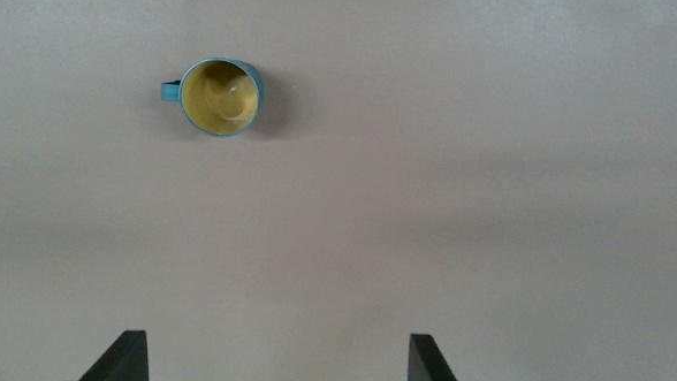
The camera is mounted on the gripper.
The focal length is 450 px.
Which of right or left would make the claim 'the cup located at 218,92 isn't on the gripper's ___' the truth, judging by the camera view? Right.
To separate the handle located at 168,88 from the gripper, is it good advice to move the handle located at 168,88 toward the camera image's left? Yes.
